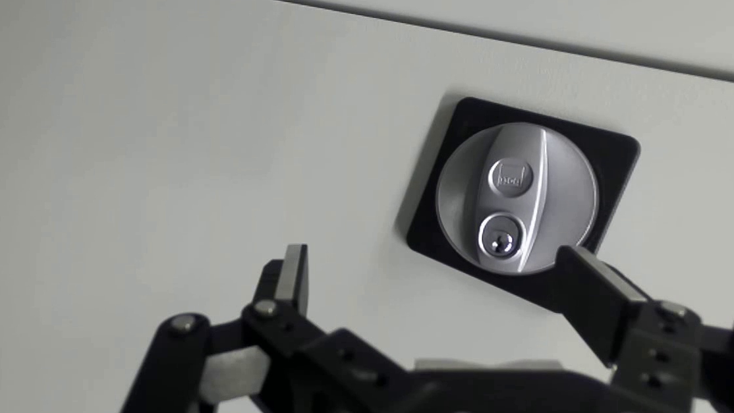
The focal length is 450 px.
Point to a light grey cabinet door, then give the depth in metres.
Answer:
(188,134), 0.329 metres

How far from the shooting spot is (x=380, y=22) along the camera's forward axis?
0.277 meters

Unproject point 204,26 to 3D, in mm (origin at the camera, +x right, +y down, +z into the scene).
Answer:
(-123, -136, 334)

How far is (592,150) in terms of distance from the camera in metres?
0.221

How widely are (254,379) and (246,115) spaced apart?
0.236m

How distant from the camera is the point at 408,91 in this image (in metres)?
0.265

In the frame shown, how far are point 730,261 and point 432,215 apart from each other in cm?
12.9

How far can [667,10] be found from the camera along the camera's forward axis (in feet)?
0.731

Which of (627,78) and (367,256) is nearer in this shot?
(627,78)

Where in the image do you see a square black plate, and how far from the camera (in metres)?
[613, 157], 0.218 metres

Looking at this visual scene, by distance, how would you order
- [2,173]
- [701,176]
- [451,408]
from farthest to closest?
[2,173], [701,176], [451,408]

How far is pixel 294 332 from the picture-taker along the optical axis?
105 mm

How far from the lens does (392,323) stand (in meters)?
0.254

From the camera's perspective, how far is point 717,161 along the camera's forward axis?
8.15 inches

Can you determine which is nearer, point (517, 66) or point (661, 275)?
point (661, 275)

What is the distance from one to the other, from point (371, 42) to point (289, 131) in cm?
7.6

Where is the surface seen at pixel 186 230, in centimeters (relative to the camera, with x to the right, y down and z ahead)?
(-13.1, 1.8, 32.0)

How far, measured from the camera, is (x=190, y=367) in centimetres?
9.1

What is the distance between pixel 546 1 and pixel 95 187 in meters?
0.357

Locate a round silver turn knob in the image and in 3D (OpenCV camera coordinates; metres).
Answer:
(558,186), at (0.091, -0.009, 0.221)
